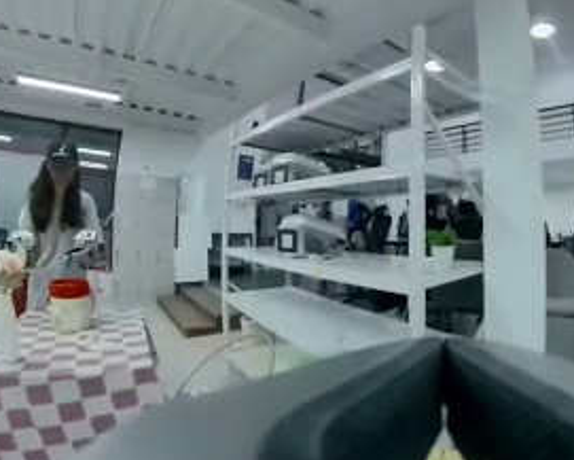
Find how much deeper the point at (159, 81) is than the point at (481, 1) in this image. Tell me briefly.
The gap is 254 cm.
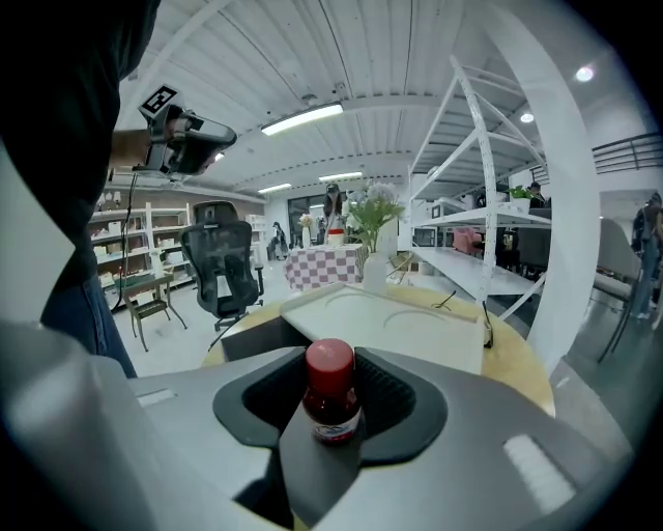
Find how much deeper the point at (326, 137) is than the point at (232, 301) in this image. Tell me briefly.
The gap is 156 cm.
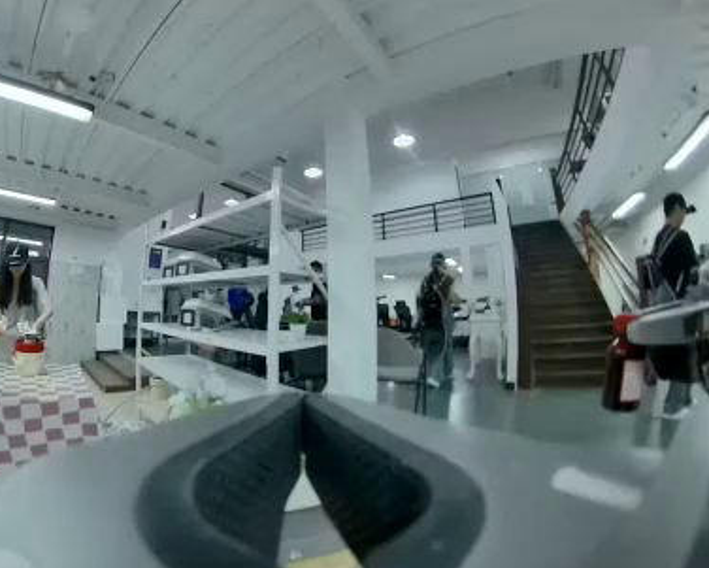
Find how much deeper the point at (238, 70) is than the point at (264, 29) in this image. Tell me briefly.
The gap is 30 cm.
